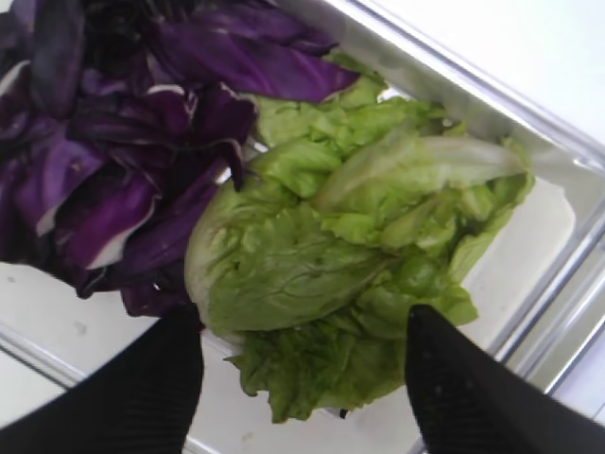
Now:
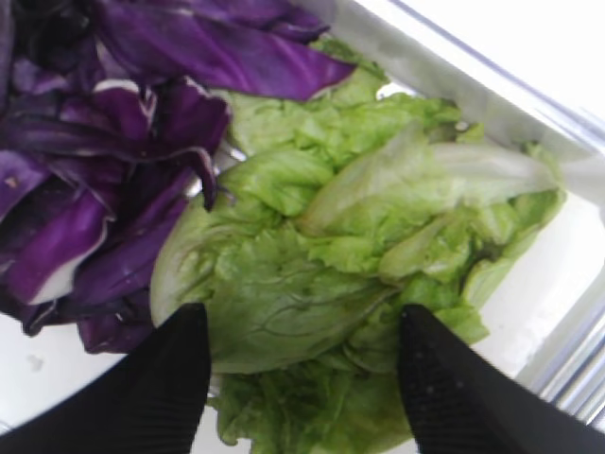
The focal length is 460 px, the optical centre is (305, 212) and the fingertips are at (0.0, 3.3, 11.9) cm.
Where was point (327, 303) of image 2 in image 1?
[336, 271]
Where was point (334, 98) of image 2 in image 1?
[341, 101]
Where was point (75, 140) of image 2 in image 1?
[132, 131]
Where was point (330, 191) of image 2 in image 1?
[339, 175]
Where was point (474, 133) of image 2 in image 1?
[458, 129]
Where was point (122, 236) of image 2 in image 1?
[162, 216]
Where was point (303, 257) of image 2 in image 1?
[316, 230]
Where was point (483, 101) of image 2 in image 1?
[465, 103]
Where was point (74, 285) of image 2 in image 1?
[123, 254]
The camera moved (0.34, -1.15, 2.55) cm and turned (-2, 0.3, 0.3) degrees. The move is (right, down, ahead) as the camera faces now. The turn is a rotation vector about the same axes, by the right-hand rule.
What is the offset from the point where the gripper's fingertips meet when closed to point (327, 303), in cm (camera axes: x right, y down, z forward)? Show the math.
In image 1: (336, 271)
Lens distortion: small
Corrected for the turn = (336, 271) rotated by (2, -0.3, -0.3) degrees = (334, 255)
Shift in y = 255 - 303 = -48 px
Pixels from centre = 255 - 212 = 43 px
Depth = (focal length * move down - pixels from centre * move ahead) / shift = (460 * (-1.15) - 43 * 2.55) / (-48) = (-529 - 109.65) / (-48) = -638.65 / (-48) = 13.3 cm
Right of the camera = (x - centre x) * depth / focal length = (327 - 305) * 13.3 / 460 = 0.6 cm
Down from the camera = (y - centre y) * depth / focal length = (303 - 212) * 13.3 / 460 = 2.6 cm
Offset = (right, down, depth) - fingertips = (0.6, 2.6, 13.3) - (0.0, 3.3, 11.9) = (0.6, -0.7, 1.4) cm
Between the fingers? no
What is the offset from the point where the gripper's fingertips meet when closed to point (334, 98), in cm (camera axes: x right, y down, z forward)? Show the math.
In image 1: (341, 101)
Lens distortion: small, but the point shifts too little to triangulate reliably
Depth by eye ~ 13.0 cm
Right of the camera = (x - centre x) * depth / focal length = (334 - 305) * 13.0 / 460 = 0.8 cm
Down from the camera = (y - centre y) * depth / focal length = (98 - 212) * 13.0 / 460 = -3.2 cm
Offset = (right, down, depth) - fingertips = (0.8, -3.2, 13.0) - (0.0, 3.3, 11.9) = (0.8, -6.5, 1.1) cm
Between the fingers? no
